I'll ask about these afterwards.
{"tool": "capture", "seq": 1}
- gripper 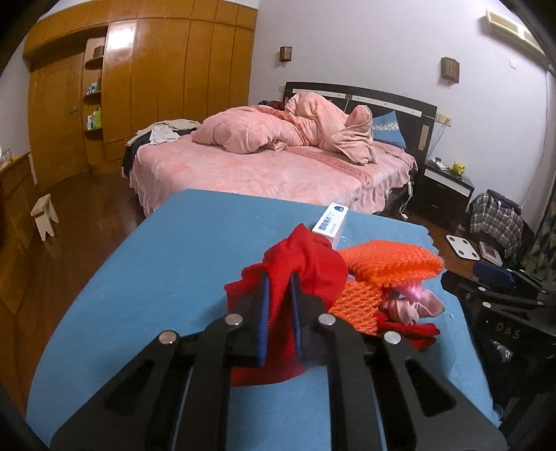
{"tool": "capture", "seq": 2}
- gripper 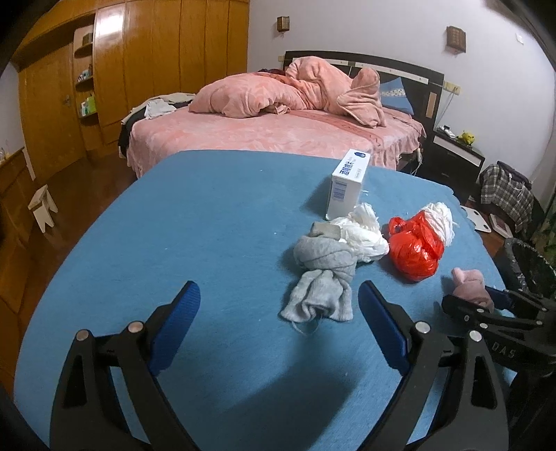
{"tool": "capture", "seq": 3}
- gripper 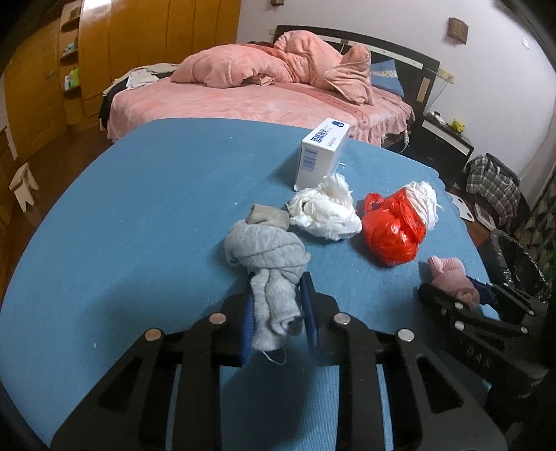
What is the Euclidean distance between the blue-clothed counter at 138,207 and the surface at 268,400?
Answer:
~193 mm
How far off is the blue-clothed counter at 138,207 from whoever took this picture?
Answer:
~174 mm
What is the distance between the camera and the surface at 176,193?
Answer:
~193 mm
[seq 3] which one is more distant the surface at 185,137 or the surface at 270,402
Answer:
The surface at 185,137
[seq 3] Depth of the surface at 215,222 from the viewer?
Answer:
~174 mm
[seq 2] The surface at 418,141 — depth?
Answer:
~1331 mm
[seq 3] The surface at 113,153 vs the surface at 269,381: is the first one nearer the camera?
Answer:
No
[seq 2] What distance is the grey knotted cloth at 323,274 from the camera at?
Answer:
~146 mm
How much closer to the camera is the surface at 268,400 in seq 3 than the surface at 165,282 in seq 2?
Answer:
72 mm
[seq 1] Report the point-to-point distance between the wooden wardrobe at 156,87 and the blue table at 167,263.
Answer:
~2900 mm
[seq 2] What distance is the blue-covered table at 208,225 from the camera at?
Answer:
~221 mm
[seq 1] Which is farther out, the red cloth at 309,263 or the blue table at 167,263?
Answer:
The blue table
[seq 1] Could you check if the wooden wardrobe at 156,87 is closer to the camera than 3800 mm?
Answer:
Yes
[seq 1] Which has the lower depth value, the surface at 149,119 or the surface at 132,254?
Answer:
The surface at 132,254
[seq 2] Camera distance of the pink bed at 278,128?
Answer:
~691 mm
